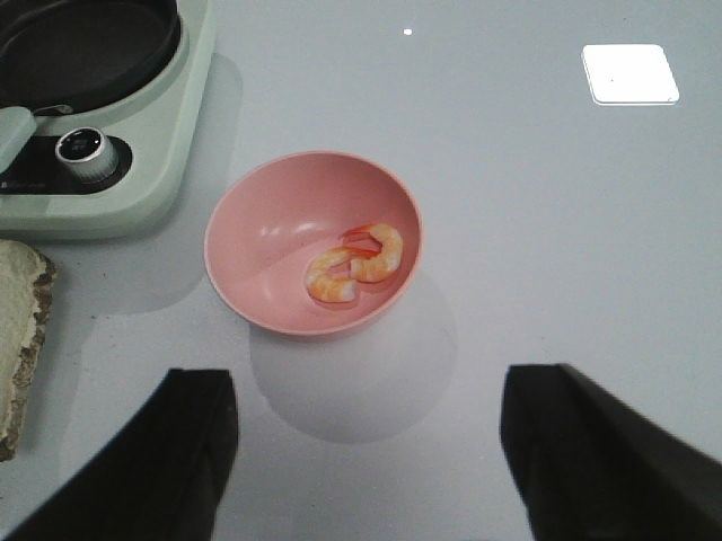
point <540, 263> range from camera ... 38.8 centimeters
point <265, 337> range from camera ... 36.8 centimeters
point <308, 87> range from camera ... 48.9 centimeters
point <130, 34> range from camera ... 44.6 centimeters
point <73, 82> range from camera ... 41.5 centimeters
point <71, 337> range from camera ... 37.5 centimeters
